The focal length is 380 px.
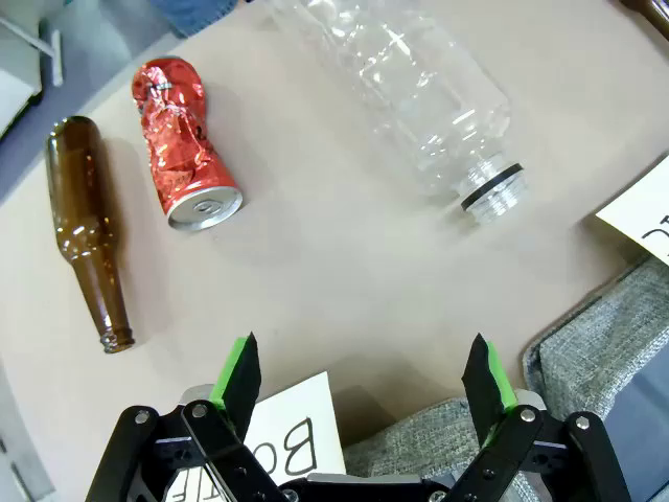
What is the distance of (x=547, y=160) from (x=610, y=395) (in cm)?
16.6

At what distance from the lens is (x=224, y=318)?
0.256 metres

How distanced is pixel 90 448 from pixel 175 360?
14.9cm

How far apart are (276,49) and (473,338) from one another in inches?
10.12

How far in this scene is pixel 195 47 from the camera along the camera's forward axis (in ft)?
0.924

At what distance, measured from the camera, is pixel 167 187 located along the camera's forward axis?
221 millimetres

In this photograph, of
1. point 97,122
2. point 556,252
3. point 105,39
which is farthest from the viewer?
point 105,39

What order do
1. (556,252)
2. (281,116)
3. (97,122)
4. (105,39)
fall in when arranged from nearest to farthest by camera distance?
1. (556,252)
2. (281,116)
3. (97,122)
4. (105,39)

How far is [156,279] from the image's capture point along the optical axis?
0.268 m

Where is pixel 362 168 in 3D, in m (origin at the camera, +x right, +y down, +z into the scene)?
(0.019, -0.058, 0.248)

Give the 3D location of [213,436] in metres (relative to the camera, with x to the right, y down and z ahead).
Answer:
(-0.030, 0.045, 0.084)

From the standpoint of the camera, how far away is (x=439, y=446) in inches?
6.60

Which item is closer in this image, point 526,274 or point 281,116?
point 526,274

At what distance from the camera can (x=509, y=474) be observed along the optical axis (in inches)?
2.75

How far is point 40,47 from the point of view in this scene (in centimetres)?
123.3

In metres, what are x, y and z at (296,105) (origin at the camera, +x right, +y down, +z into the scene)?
(-0.028, -0.110, 0.260)

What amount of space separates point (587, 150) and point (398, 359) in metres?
0.200

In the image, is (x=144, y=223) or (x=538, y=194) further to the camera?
(x=144, y=223)

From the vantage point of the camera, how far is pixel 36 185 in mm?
305

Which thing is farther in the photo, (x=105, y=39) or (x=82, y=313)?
(x=105, y=39)

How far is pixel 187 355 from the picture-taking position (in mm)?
259

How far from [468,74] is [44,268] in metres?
0.387

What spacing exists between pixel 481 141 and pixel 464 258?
8.1 cm
